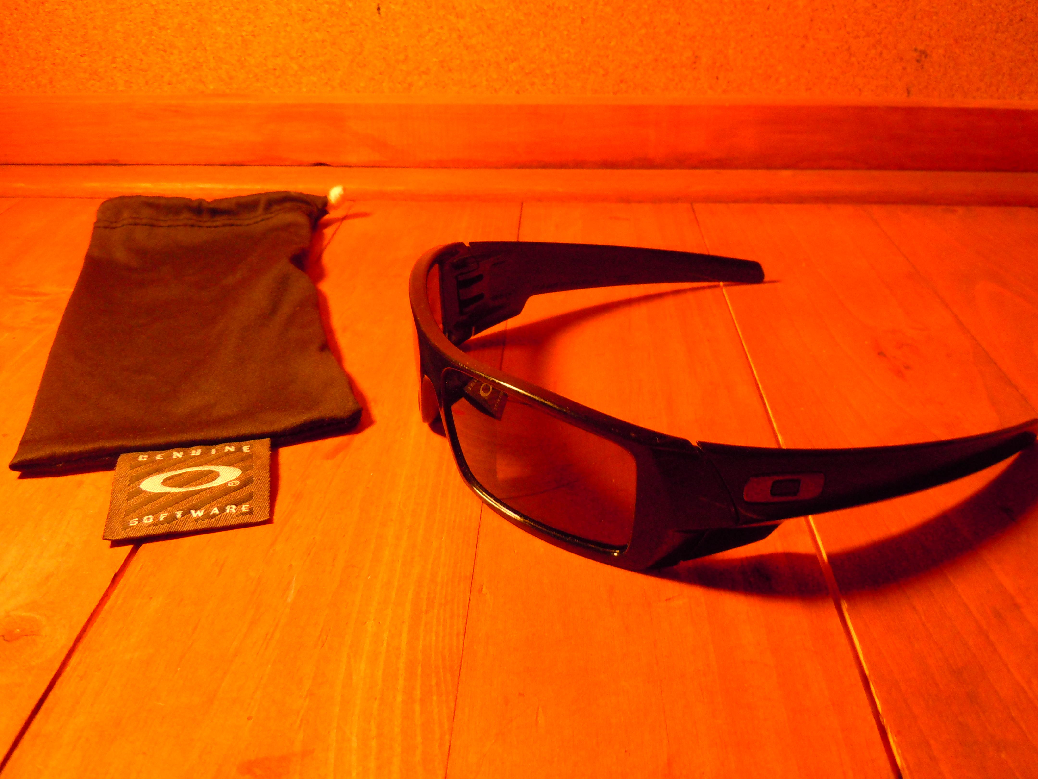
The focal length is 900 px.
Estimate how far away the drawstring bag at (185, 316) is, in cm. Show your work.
Edges: (30, 413), (361, 410)
True size ≈ 12.2 cm
Size in the image = √((361 − 30)² + (413 − 410)²) = 331 px
Depth = focal length × true size / size in the image = 900 × 12.2 / 331 = 33.2 cm
